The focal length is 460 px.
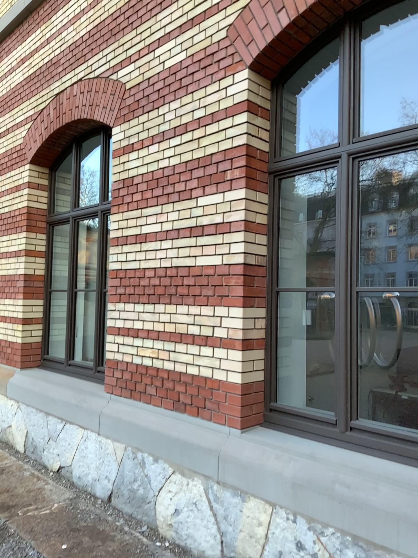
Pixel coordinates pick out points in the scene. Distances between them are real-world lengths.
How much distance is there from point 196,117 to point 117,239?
127 centimetres

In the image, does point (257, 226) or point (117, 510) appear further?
point (117, 510)

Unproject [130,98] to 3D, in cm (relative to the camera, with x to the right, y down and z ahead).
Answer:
(-67, -150, 397)

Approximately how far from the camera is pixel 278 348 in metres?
3.31

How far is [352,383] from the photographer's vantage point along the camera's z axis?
2686mm

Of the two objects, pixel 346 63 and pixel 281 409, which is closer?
pixel 346 63

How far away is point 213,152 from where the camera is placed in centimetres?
321

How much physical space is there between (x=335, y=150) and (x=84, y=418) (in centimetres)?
296

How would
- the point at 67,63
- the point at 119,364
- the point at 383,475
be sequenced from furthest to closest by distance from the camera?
1. the point at 67,63
2. the point at 119,364
3. the point at 383,475

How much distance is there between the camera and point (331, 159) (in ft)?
9.30

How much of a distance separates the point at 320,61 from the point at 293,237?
1.18 m

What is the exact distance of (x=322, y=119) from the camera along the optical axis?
16.1ft

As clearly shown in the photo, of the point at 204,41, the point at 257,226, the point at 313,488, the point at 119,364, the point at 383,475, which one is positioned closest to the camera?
the point at 383,475

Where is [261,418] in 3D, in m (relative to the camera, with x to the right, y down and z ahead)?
(0.34, 0.94, 2.99)

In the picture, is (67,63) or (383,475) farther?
(67,63)

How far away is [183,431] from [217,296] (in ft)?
3.14

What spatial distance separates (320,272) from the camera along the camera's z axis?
480cm

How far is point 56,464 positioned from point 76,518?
102 centimetres

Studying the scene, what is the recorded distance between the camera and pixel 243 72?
3.06 meters

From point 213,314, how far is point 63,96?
120 inches

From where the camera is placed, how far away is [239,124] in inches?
120

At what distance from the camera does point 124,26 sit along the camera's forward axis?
13.6 feet

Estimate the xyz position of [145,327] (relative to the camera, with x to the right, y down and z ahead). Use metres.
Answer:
(-0.49, 0.43, 3.64)
